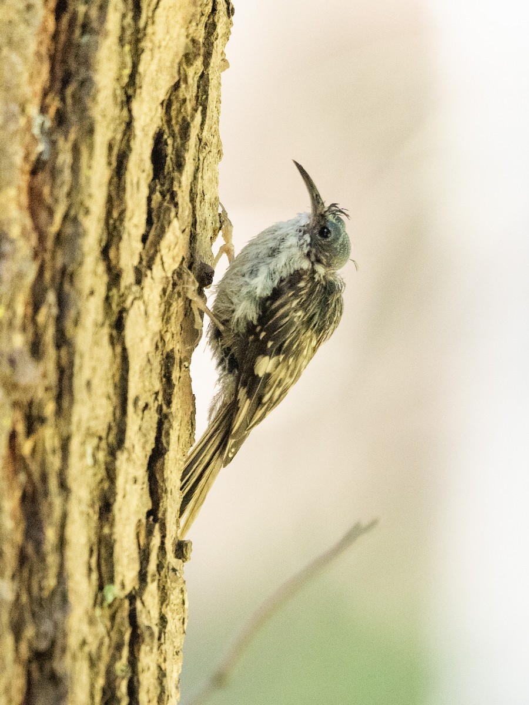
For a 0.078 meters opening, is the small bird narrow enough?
yes
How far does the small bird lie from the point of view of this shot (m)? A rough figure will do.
0.32 meters
